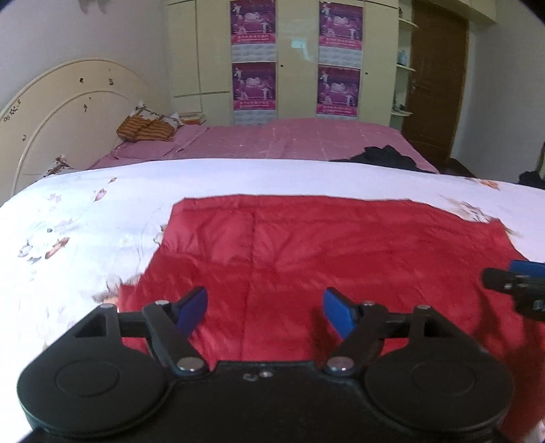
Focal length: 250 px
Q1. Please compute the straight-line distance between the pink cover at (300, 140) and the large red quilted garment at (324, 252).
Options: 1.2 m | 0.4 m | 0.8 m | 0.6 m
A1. 1.2 m

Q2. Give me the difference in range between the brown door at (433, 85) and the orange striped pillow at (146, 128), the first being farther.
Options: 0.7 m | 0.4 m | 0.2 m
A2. 0.7 m

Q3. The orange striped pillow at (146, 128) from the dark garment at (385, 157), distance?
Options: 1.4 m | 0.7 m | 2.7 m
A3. 1.4 m

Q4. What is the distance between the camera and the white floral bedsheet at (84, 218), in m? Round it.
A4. 0.3 m

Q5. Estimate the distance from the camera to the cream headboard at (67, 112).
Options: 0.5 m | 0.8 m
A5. 0.8 m

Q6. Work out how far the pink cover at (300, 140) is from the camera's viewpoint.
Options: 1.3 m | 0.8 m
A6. 1.3 m

